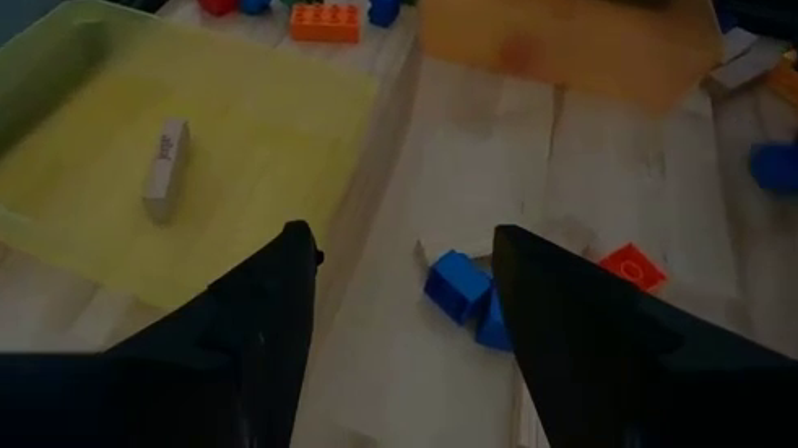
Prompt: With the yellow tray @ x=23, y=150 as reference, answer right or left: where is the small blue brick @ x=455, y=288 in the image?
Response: right

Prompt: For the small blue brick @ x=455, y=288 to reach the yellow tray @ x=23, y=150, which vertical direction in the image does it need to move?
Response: up

